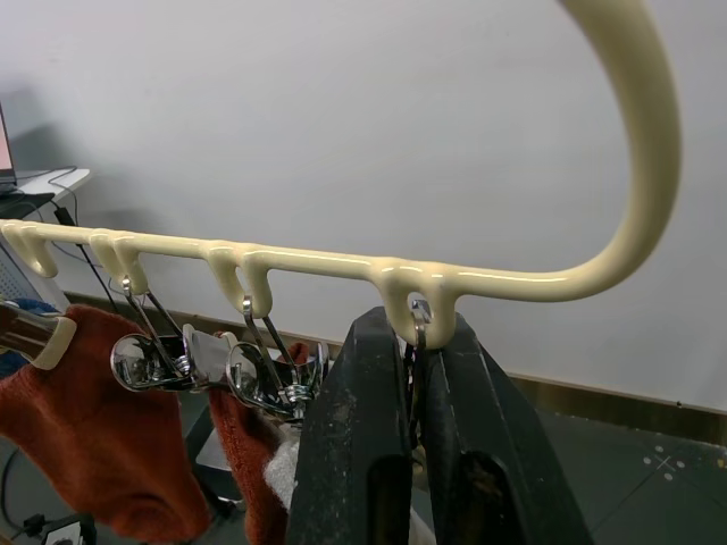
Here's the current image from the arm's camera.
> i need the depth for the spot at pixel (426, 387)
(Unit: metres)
The spot at pixel (426, 387) sits about 0.076m away.
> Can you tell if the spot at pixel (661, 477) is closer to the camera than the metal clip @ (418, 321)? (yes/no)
no
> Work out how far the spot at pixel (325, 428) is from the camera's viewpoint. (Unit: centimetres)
6.4cm, roughly.
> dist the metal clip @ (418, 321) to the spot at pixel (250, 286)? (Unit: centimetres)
I'd say 3.7cm.
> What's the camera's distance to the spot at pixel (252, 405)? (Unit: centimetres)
It's 10.8cm away.
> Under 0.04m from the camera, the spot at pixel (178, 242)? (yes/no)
no
